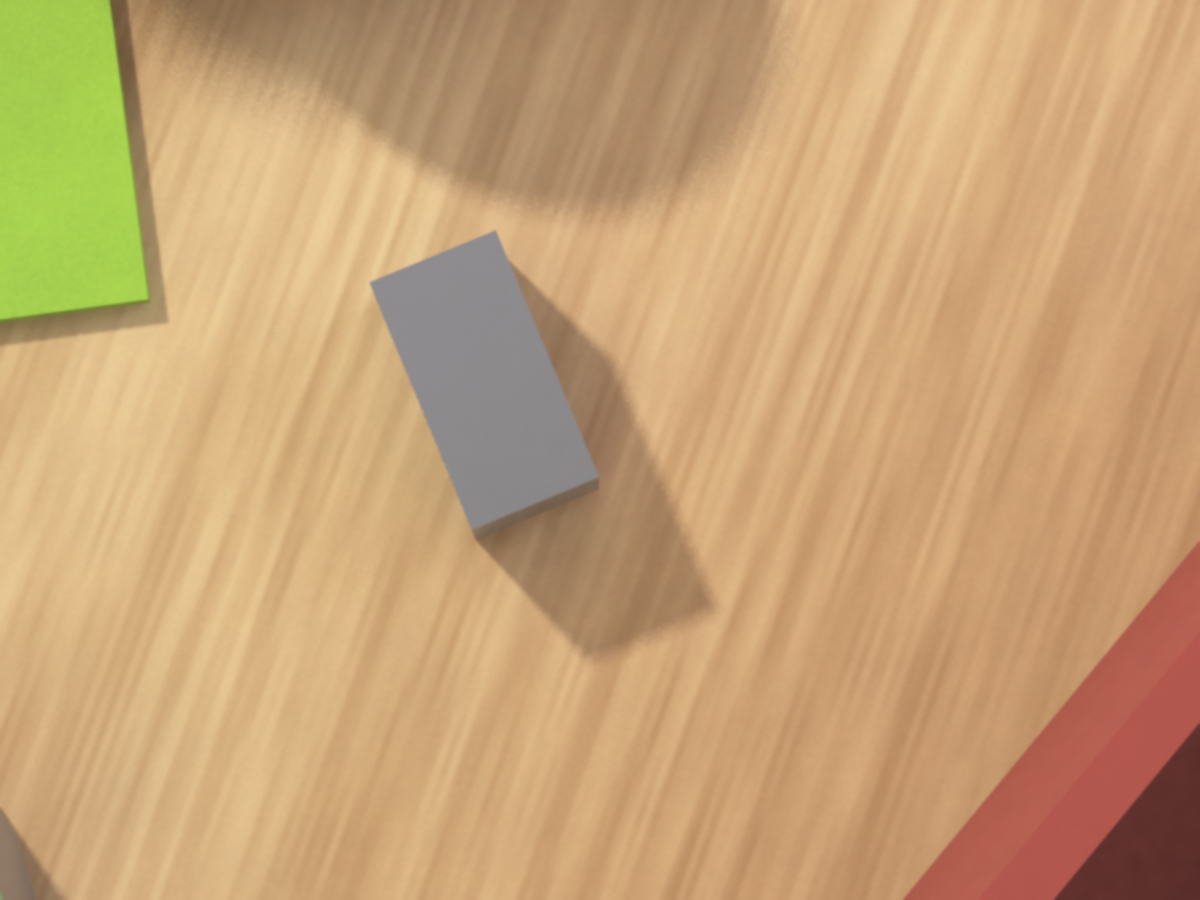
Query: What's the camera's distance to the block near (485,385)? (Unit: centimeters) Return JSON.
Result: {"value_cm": 67.3}
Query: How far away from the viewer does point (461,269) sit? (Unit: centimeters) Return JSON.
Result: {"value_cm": 67.5}
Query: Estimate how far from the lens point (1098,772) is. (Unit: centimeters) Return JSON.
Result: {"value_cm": 57.2}
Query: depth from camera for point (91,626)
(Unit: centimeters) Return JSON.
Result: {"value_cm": 69.4}
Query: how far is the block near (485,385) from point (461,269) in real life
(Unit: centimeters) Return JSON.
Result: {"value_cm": 1.8}
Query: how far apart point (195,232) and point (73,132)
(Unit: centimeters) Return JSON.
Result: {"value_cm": 2.5}
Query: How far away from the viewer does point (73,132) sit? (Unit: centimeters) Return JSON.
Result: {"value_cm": 69.6}
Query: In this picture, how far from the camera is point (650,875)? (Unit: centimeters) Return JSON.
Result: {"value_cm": 69.0}
